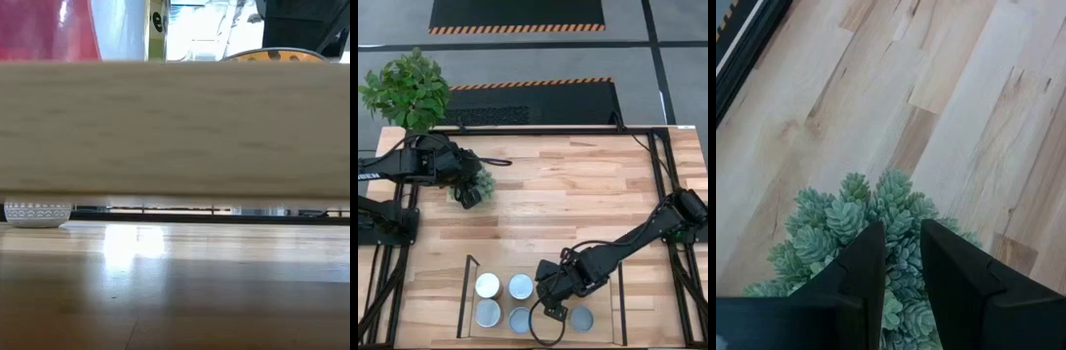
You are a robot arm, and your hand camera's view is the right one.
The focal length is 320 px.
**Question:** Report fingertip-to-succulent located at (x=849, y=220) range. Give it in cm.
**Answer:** 7.2 cm

